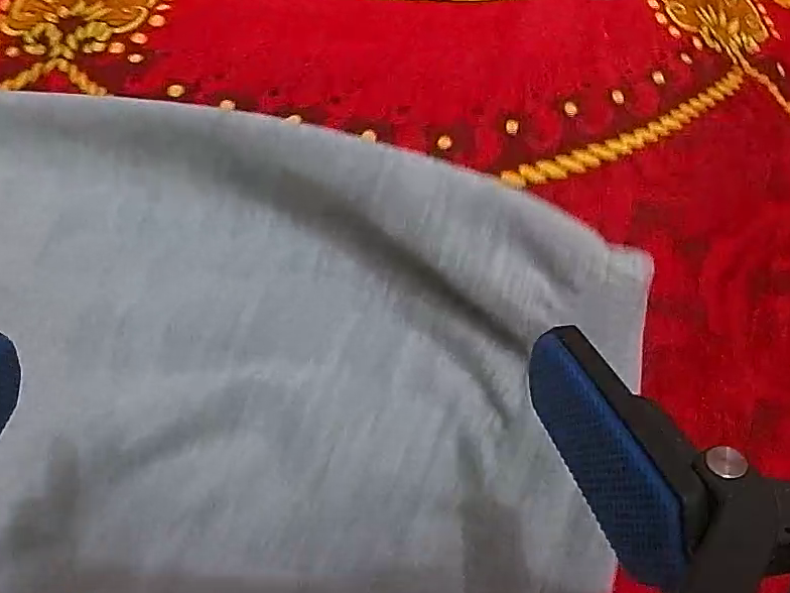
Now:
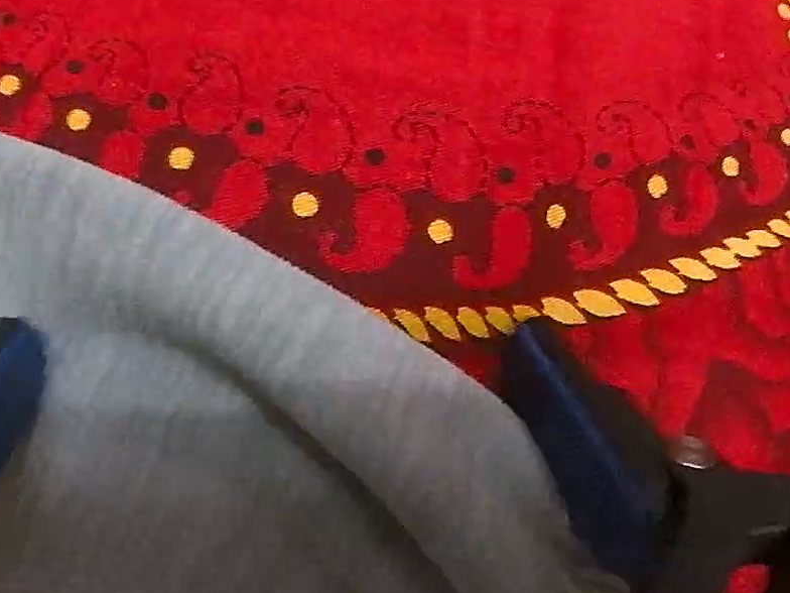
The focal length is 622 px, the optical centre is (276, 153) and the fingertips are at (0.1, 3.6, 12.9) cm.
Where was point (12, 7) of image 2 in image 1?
[165, 48]
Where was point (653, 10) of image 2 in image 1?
[558, 14]
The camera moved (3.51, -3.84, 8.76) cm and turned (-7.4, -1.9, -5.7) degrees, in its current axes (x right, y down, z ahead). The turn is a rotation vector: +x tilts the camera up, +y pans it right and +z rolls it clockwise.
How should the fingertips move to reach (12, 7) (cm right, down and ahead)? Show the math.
Match in image 1: (165, 48)
Lens distortion: too large to triangulate
Depth ≈ 13.8 cm
Right of the camera ≈ -6.4 cm
Down from the camera ≈ -3.5 cm
From the fingertips = (right, down, depth) − fingertips = (-6.4, -3.5, 13.8) − (0.1, 3.6, 12.9) = (-6.5, -7.1, 0.9) cm
If I closed now, would that point be between the fingertips? no
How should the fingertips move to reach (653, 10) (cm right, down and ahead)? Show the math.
Match in image 1: (558, 14)
Lens distortion: too large to triangulate
Depth ≈ 13.4 cm
Right of the camera ≈ 9.6 cm
Down from the camera ≈ -3.6 cm
From the fingertips = (right, down, depth) − fingertips = (9.6, -3.6, 13.4) − (0.1, 3.6, 12.9) = (9.5, -7.2, 0.5) cm
If I closed now, would that point be between the fingertips? no
